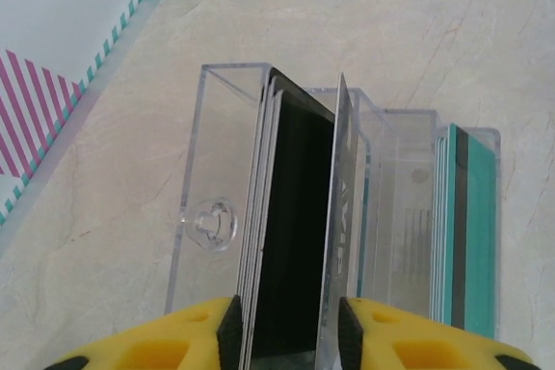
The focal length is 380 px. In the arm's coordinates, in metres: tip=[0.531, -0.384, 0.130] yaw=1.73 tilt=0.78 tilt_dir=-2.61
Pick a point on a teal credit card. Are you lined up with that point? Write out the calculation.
Teal credit card: pixel (464, 264)
Where the gripper would land if it went straight down: (321, 308)
Error right in the picture: about 0.047 m
Error up in the picture: about 0.013 m
Picture right, in the arm's axes = (cos(yaw), sin(yaw)) = (cos(1.73), sin(1.73)) = (-0.159, 0.987)
Picture up, in the arm's axes = (-sin(yaw), cos(yaw)) = (-0.987, -0.159)
Move = error right * picture right + error up * picture up = 0.047 * (-0.159, 0.987) + 0.013 * (-0.987, -0.159) = (-0.020, 0.044) m
Target = tip + move = (0.531, -0.384) + (-0.020, 0.044) = (0.511, -0.340) m
Length of the move = sqrt((-0.020)^2 + 0.044^2) = 0.048 m
Lined up (within 0.02 m)? 0.048 >= 0.02, so no
